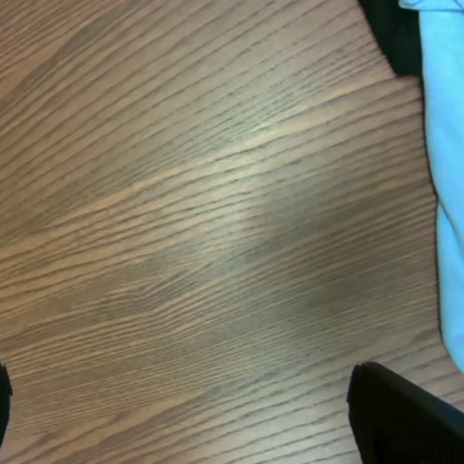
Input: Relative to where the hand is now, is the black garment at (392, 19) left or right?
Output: Right.
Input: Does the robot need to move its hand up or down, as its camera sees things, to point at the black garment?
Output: Up.
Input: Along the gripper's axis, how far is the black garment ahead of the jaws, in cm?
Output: Roughly 20.4 cm.
